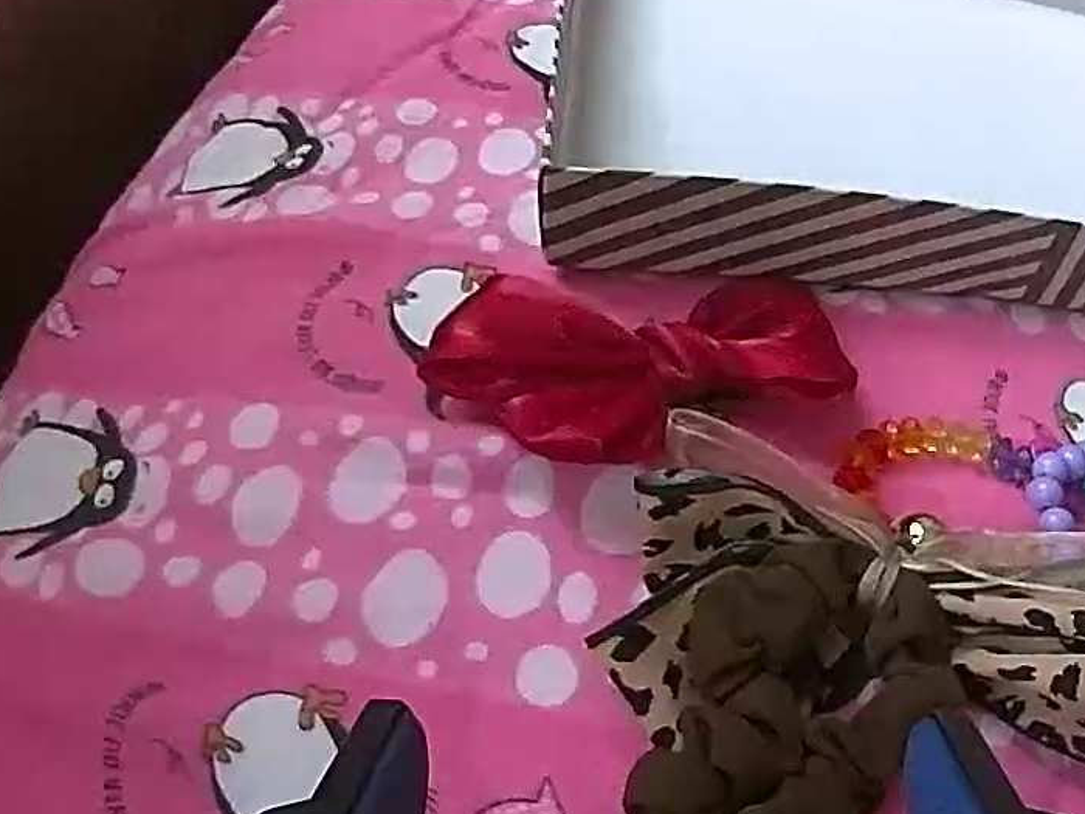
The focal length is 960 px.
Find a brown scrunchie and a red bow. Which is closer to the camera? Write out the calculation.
Brown scrunchie: at (764, 782), depth ≈ 17.8 cm
Red bow: at (575, 383), depth ≈ 22.4 cm
Compare the depths: 17.8 < 22.4
Answer: brown scrunchie
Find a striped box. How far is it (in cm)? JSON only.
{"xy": [636, 222], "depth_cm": 25.3}
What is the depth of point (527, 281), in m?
0.25
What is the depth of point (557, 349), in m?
0.23
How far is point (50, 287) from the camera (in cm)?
40.5
